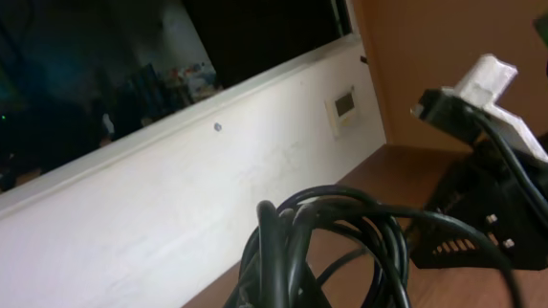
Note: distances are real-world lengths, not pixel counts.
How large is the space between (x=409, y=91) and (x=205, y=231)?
0.728 metres

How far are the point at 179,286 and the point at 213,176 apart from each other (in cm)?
25.9

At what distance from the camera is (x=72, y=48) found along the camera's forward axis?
61.8 centimetres

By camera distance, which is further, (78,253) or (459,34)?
(459,34)

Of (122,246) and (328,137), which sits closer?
(122,246)

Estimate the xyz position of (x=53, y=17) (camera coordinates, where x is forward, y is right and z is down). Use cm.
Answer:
(60.2, -41.6, -25.7)

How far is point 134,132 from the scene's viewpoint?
0.682 metres

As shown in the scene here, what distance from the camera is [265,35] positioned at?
82.5cm

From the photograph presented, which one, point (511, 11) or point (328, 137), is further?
point (328, 137)

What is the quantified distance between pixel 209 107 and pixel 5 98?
1.196 feet

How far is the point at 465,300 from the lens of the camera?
1.625 ft

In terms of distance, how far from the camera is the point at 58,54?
60.7 centimetres

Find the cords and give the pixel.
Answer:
[295, 256]

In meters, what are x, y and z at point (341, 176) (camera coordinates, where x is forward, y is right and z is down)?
(0.986, 0.217, 0.072)

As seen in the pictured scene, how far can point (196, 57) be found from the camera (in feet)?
2.458

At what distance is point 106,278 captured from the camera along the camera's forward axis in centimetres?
61.0

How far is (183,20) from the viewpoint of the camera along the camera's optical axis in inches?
28.51

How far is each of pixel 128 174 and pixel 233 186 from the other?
0.780 ft
